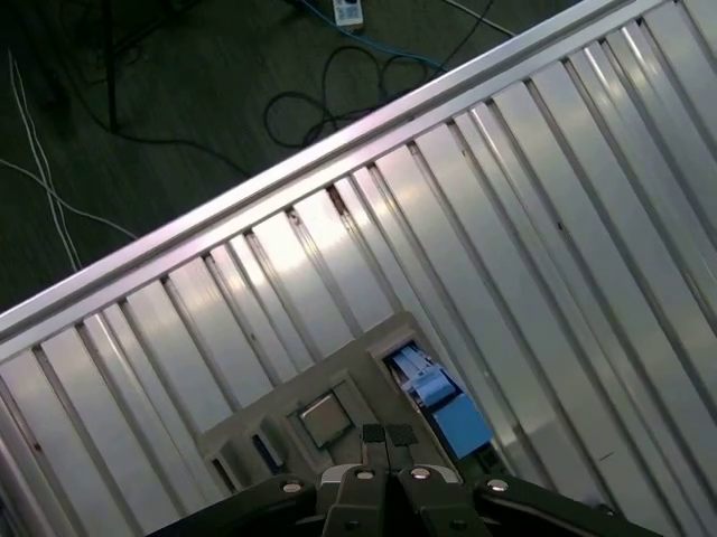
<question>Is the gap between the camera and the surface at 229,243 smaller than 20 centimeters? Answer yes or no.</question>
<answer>No.</answer>
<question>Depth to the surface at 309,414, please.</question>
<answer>35.5 centimeters.</answer>
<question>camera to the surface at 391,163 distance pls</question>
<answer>38.4 centimeters.</answer>
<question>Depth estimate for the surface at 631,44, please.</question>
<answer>39.8 centimeters.</answer>
